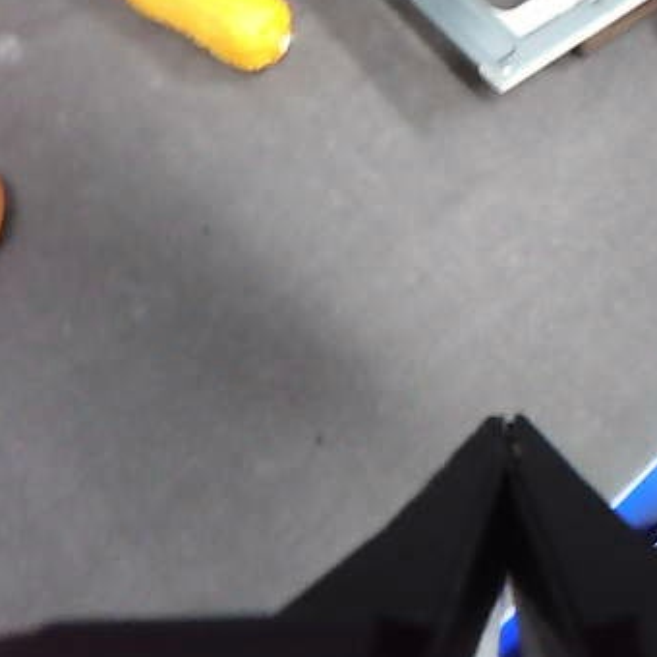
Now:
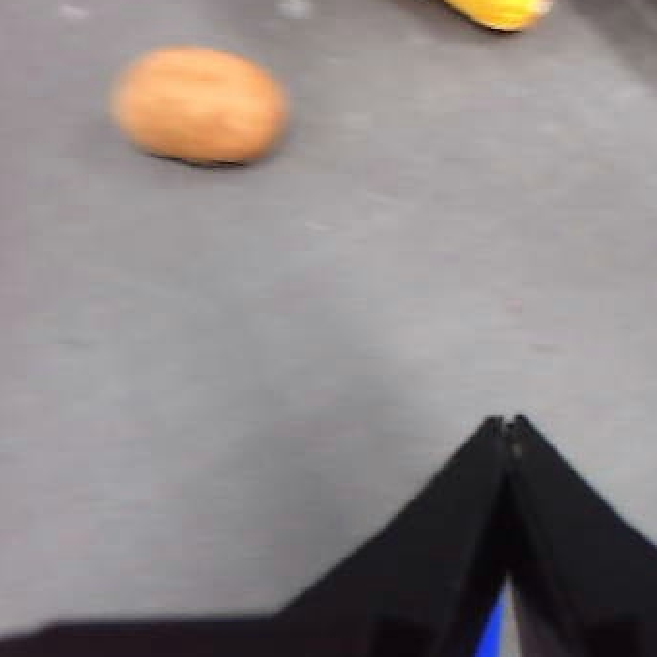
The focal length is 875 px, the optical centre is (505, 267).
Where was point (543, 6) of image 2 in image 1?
[292, 40]
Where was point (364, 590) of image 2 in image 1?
on the gripper
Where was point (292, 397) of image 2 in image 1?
[61, 534]
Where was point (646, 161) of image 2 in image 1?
[413, 214]
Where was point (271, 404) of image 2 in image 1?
[39, 546]
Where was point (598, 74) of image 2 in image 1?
[358, 113]
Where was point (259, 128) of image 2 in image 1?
out of view
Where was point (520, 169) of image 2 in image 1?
[284, 235]
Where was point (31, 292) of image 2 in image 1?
out of view
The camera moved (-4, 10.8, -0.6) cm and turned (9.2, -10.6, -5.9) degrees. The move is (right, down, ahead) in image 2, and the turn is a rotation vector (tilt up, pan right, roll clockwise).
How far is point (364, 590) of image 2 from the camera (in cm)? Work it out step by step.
In image 1: it moves with the camera, so can't triangulate
Depth by eye ≈ 8.2 cm
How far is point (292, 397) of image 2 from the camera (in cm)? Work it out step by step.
In image 1: (61, 534)
Lens distortion: small
Without the rotation = (61, 534) rotated by (-9.2, 10.6, 5.9) degrees = (199, 630)
Disparity in y = 630 - 397 = 233 px
Pixels from centre = 630 - 267 = 363 px
Depth = (focal length · move down - pixels from centre · move ahead) / disparity = (875 · 10.8 - 363 · (-0.6)) / 233 = (9450 - (-217.8)) / 233 = 9667.8 / 233 = 41.5 cm
